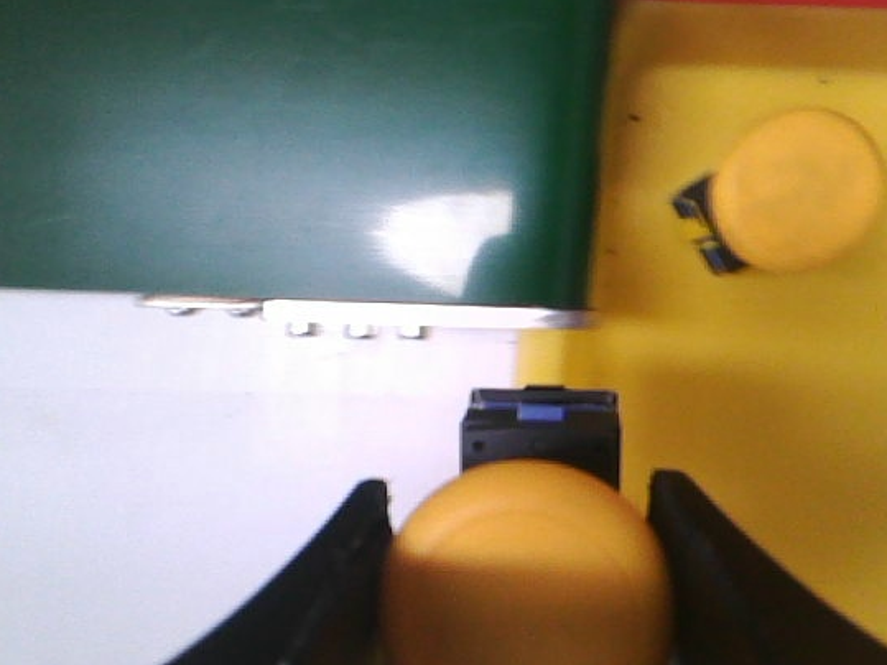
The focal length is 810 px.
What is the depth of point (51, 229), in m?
0.202
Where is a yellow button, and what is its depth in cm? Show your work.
Pixel: (797, 193)
Edges: (723, 236), (874, 146)
Size in the image = sqrt((874 - 723)^2 + (236 - 146)^2) = 176 px
Actual size ≈ 3.8 cm
Distance from the camera = focal length * actual size / size in the image = 810 * 3.8 / 176 = 17.5 cm
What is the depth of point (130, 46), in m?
0.198
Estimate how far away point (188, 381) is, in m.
0.275
